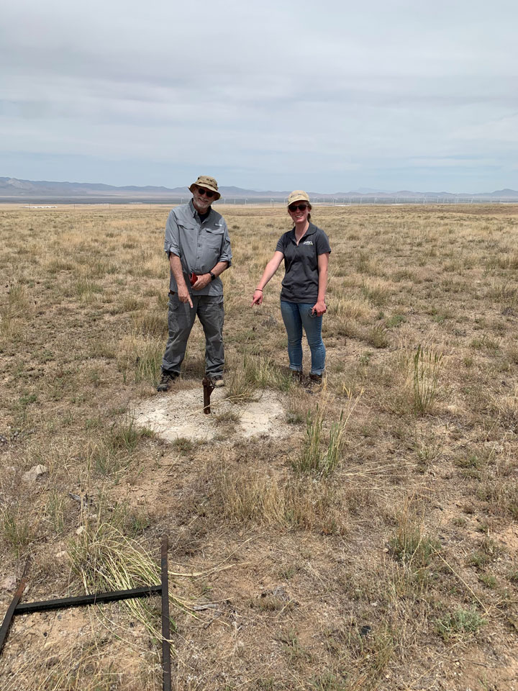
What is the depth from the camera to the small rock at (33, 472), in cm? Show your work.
Opposite edges: (24, 482), (44, 465)
Real size parallel to the image plane ≈ 21.0 cm
Size in the image = √((44 - 24)² + (482 - 465)²) = 26 px
Focal length ≈ 450 px
Distance from the camera = focal length · real size / size in the image = 450 · 21.0 / 26 = 363.5 cm
